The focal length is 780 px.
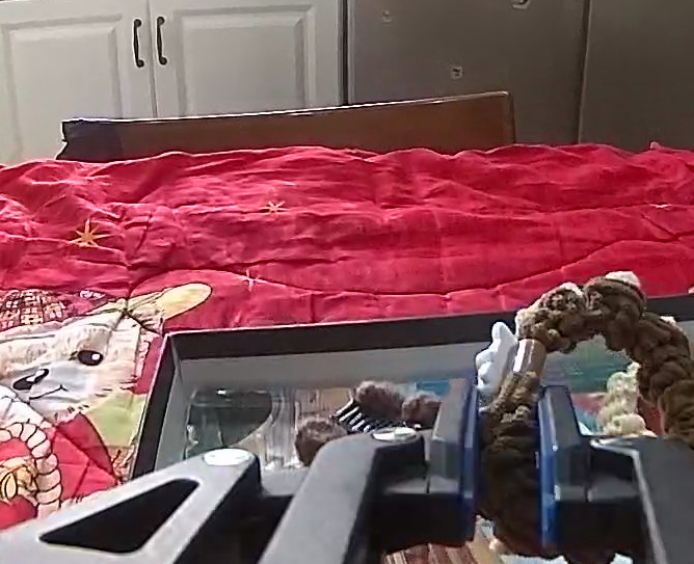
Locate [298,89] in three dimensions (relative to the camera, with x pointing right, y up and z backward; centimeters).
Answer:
(-11.9, 43.8, -174.9)

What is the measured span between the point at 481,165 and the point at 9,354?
370 millimetres

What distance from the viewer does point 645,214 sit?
1.707ft

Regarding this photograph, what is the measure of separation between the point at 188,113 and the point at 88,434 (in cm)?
152.7

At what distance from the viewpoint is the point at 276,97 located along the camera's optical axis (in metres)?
1.76

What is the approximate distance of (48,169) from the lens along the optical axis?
59.8 cm

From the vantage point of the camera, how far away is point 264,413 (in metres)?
0.34

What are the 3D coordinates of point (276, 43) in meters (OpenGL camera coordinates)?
(-0.172, 0.536, -1.703)

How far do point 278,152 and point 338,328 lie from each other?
298mm

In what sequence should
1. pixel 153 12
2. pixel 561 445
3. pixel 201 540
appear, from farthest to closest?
pixel 153 12 → pixel 561 445 → pixel 201 540

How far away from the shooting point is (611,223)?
0.51 metres

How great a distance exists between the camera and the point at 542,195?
21.83 inches

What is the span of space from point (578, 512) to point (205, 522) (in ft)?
0.15

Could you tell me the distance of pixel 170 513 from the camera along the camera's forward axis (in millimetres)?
91

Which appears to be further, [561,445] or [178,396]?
[178,396]

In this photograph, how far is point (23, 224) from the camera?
525 mm

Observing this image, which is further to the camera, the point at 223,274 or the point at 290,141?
the point at 290,141

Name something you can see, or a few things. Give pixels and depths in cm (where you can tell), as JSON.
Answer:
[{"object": "small white charm", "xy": [497, 360], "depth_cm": 16.4}, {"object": "red quilt", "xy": [328, 231], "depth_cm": 50.6}, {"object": "brown braided ring", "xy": [598, 376]}]
